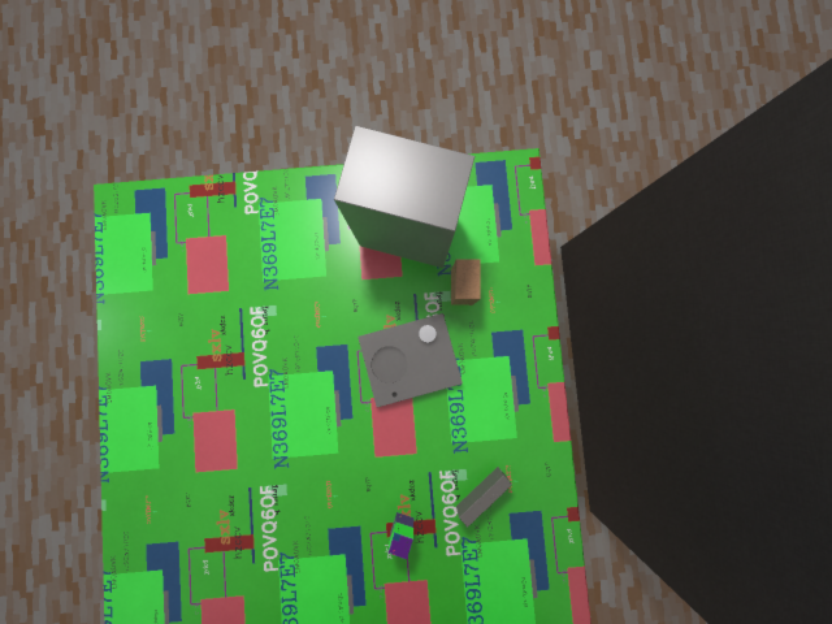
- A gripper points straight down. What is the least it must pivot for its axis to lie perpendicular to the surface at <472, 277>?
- Around 0 deg.
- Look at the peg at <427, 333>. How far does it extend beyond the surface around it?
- Around 0.8cm.
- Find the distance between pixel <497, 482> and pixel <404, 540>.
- Around 13.6cm.
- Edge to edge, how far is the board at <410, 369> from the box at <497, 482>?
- Around 12.6cm.
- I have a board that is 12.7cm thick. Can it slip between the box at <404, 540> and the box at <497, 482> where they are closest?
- No.
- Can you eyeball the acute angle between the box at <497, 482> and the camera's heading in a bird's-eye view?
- Around 49 deg.
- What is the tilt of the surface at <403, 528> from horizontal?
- Around 89 deg.
